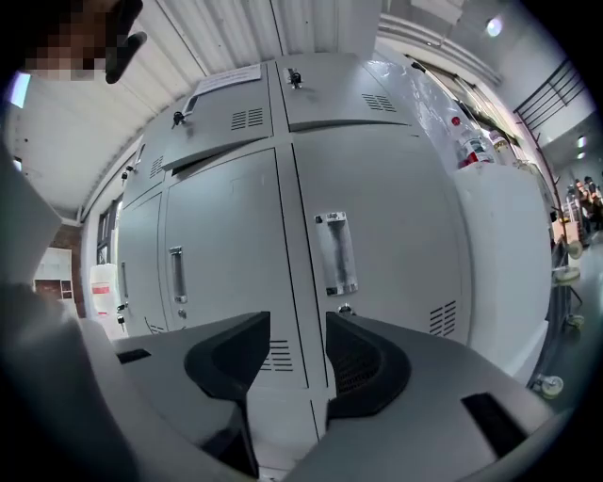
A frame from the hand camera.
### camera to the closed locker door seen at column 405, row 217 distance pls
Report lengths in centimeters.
Approx. 18.4 centimeters.

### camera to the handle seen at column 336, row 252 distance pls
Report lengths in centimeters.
Approx. 18.7 centimeters.

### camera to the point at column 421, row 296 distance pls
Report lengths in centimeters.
Approx. 16.6 centimeters.

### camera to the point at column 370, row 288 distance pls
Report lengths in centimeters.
Approx. 17.8 centimeters.

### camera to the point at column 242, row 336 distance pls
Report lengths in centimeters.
Approx. 6.6 centimeters.

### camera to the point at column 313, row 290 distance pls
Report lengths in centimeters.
Approx. 19.2 centimeters.

